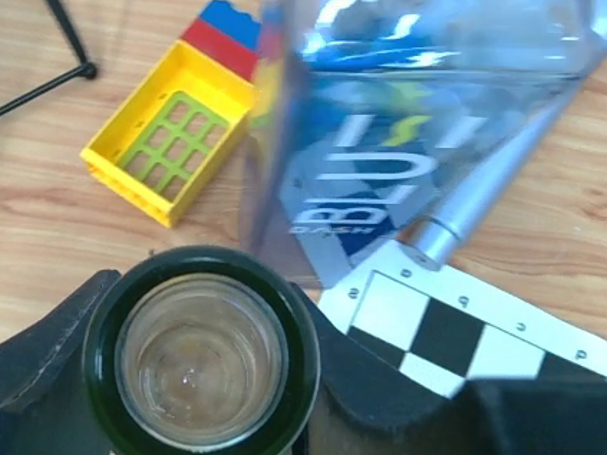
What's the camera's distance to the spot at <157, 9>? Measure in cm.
Depth: 41.2cm.
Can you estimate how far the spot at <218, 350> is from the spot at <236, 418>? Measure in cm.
Roughly 1.0cm in a straight line.
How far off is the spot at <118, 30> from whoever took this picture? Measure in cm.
40.5cm or so.
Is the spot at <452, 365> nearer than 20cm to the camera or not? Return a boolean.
False
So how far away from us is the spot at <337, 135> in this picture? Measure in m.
It's 0.145m away.
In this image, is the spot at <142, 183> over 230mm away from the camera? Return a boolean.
True
